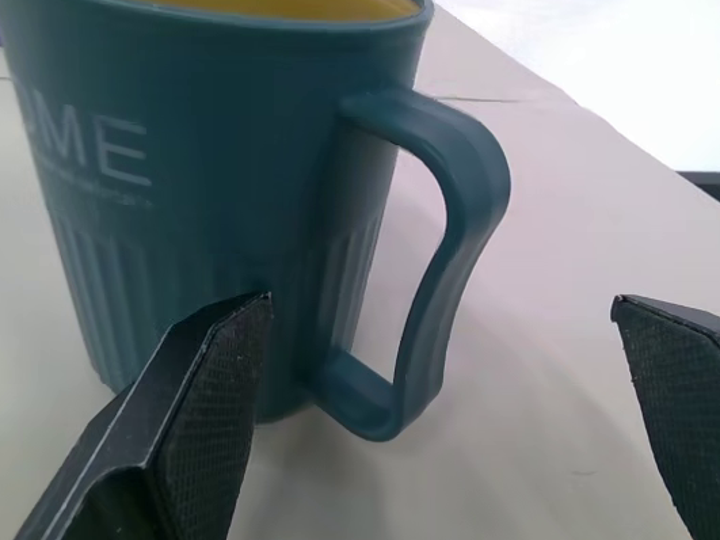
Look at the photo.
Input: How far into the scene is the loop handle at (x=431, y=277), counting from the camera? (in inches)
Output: Close to 3.4 in.
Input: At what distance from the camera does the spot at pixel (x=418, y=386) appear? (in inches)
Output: 4.0 in, roughly.
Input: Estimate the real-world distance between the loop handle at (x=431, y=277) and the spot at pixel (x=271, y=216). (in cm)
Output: 3.0 cm or so.
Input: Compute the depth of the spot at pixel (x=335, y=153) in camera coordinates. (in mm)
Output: Roughly 90 mm from the viewpoint.
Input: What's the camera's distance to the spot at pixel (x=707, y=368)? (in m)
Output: Maybe 0.071 m.
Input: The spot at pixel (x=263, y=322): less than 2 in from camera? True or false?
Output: false
